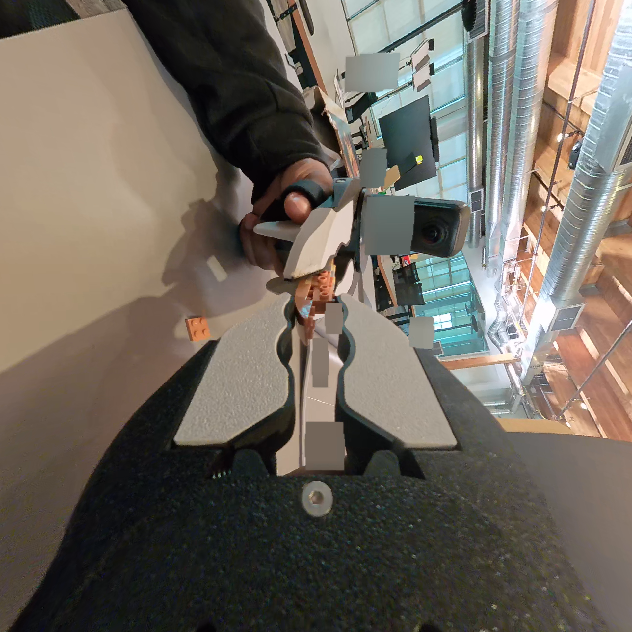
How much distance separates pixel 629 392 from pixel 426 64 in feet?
16.009

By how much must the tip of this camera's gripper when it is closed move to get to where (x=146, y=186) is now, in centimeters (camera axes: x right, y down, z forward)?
(-11.7, -8.0, 4.0)

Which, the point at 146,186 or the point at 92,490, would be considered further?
the point at 146,186

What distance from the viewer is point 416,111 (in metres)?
4.494

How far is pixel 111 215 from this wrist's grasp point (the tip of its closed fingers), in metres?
0.131

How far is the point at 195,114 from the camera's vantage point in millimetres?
250

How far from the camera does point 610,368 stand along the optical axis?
3573mm

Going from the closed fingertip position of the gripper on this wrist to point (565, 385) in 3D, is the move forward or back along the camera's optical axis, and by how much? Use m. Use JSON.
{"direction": "forward", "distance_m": 4.539}

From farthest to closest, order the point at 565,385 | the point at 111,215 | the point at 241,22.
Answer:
the point at 565,385, the point at 241,22, the point at 111,215

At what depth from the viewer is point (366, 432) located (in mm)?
68

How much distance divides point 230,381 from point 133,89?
0.784ft

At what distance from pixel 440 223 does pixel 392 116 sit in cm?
564.8

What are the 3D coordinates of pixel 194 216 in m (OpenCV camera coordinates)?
(-0.100, -0.082, 0.218)

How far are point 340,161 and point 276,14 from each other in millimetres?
2194

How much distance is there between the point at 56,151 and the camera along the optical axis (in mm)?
139

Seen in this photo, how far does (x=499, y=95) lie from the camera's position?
406.2cm

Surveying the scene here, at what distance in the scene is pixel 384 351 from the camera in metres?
0.091

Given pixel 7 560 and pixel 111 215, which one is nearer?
pixel 7 560

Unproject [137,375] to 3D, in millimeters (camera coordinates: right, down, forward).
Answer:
(-102, 34, 151)

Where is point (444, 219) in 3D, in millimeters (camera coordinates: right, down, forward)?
(104, -78, 214)

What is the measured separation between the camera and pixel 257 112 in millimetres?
239

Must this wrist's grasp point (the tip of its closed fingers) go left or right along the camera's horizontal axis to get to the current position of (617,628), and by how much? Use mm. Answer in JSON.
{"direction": "right", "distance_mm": 413}

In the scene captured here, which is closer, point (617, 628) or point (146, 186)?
point (146, 186)

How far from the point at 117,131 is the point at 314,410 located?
1.024ft

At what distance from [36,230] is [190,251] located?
0.089 metres

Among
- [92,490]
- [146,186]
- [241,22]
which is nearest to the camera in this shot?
[92,490]

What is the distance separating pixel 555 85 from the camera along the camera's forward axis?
3454 millimetres
